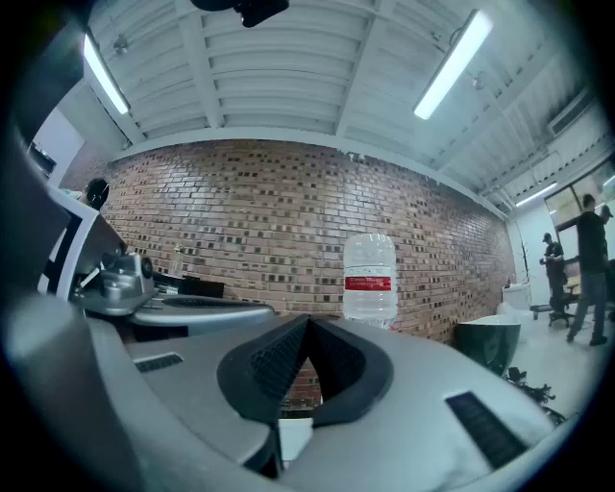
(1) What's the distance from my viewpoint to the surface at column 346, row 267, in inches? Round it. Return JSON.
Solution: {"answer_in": 25}
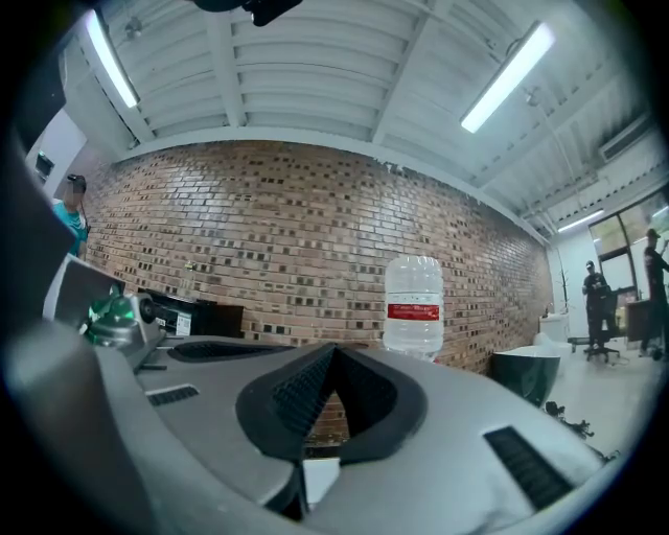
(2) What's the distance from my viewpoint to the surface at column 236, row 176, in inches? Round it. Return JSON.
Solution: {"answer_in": 40}
